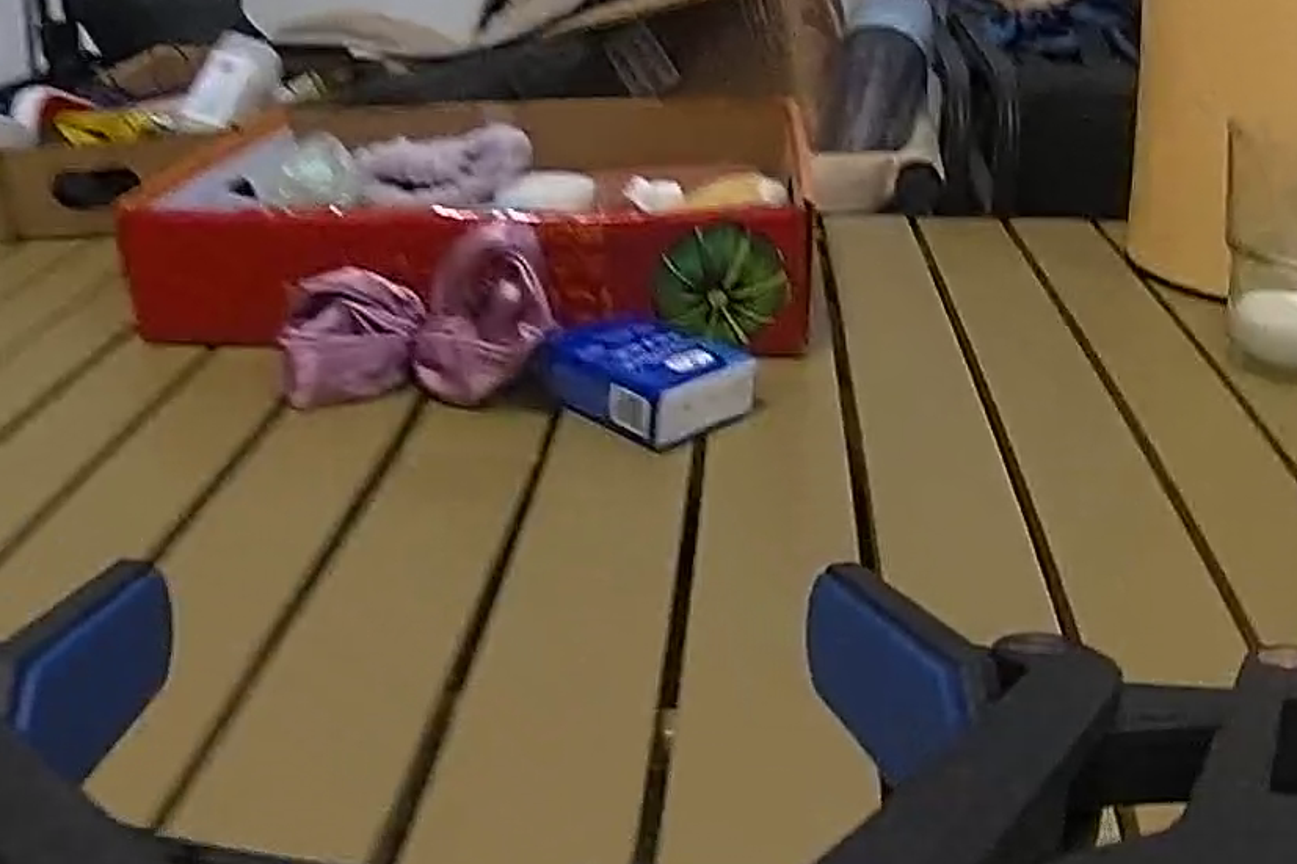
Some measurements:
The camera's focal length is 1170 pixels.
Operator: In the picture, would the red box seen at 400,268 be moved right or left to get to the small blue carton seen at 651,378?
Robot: Right.
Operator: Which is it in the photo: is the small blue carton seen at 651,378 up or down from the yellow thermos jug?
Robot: Down.
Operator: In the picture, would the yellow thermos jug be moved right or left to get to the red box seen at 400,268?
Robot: Left.
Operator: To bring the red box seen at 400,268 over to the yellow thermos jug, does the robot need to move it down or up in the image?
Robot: Up.
